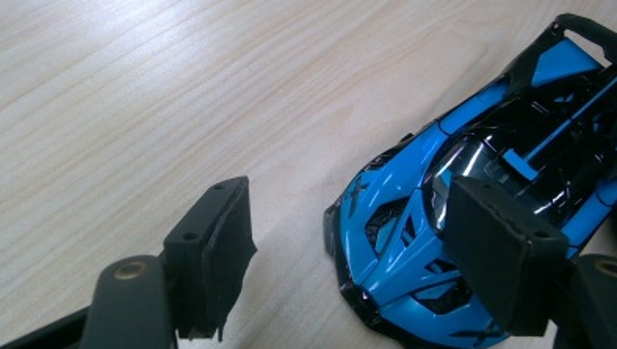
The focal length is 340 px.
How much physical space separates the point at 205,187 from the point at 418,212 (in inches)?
3.20

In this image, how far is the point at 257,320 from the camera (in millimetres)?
114

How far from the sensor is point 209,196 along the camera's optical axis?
8.5cm

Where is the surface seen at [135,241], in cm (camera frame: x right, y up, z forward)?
(-6.3, -2.5, 12.5)

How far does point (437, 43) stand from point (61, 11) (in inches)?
7.73

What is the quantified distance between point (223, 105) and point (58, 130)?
0.226 feet

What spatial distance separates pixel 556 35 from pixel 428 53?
55mm

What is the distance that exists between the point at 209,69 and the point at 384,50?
0.289ft

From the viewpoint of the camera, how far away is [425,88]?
0.163 meters

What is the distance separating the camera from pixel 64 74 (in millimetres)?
158

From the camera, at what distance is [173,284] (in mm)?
66

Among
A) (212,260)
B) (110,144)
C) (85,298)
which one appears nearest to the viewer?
(212,260)

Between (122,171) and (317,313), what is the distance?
0.309 ft

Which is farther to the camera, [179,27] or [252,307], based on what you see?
[179,27]

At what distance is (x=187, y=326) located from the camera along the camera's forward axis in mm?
68

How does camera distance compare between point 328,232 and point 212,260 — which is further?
point 328,232

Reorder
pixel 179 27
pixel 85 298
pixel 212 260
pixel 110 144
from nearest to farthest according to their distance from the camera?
pixel 212 260
pixel 85 298
pixel 110 144
pixel 179 27

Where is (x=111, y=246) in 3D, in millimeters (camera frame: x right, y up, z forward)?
(-71, -26, 123)

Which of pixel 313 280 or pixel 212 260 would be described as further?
pixel 313 280

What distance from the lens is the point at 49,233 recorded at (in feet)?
0.409

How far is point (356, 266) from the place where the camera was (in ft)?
0.352

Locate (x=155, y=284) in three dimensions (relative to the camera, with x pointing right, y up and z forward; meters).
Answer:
(-0.027, -0.020, 0.061)

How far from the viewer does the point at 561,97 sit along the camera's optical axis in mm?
124
